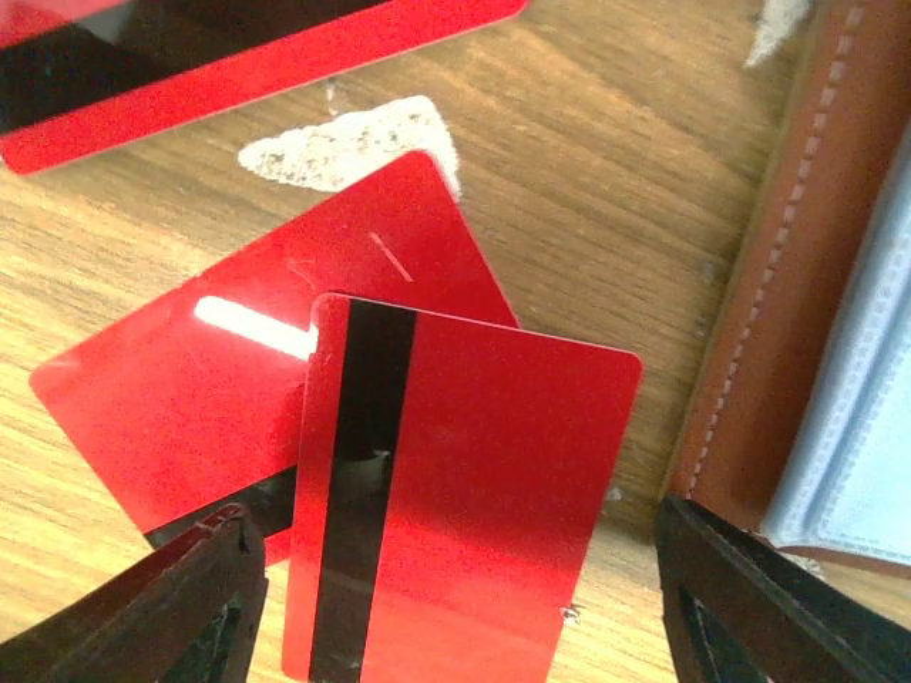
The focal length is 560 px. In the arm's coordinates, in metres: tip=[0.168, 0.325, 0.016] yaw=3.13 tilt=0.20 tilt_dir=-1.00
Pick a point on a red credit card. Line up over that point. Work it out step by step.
Red credit card: pixel (460, 440)
Going straight down, the gripper lands at: (463, 517)
Gap right in the picture ≈ 0.000 m
Gap up in the picture ≈ 0.016 m
Picture right, in the arm's axes = (cos(yaw), sin(yaw)) = (cos(3.13), sin(3.13)) = (-1.000, 0.012)
Picture up, in the arm's axes = (-sin(yaw), cos(yaw)) = (-0.012, -1.000)
Move = gap right × picture right + gap up × picture up = 0.000 × (-1.000, 0.012) + 0.016 × (-0.012, -1.000) = (0.000, -0.016) m
Goal = tip + move = (0.168, 0.325) + (0.000, -0.016) = (0.168, 0.309) m
Distance to move = √(0.000² + (-0.016)²) = 0.016 m
Already lined up (within 0.02 m)? 0.016 < 0.02, so yes
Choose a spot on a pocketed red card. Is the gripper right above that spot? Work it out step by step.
Pocketed red card: pixel (100, 74)
Going straight down, the gripper lands at: (463, 517)
Gap right in the picture ≈ -0.054 m
Gap up in the picture ≈ 0.075 m
Picture right, in the arm's axes = (cos(yaw), sin(yaw)) = (cos(3.13), sin(3.13)) = (-1.000, 0.012)
Picture up, in the arm's axes = (-sin(yaw), cos(yaw)) = (-0.012, -1.000)
Move = gap right × picture right + gap up × picture up = -0.054 × (-1.000, 0.012) + 0.075 × (-0.012, -1.000) = (0.053, -0.076) m
Goal = tip + move = (0.168, 0.325) + (0.053, -0.076) = (0.221, 0.249) m
Distance to move = √(0.053² + (-0.076)²) = 0.093 m
Lined up (within 0.02 m)? 0.093 ≥ 0.02, so no
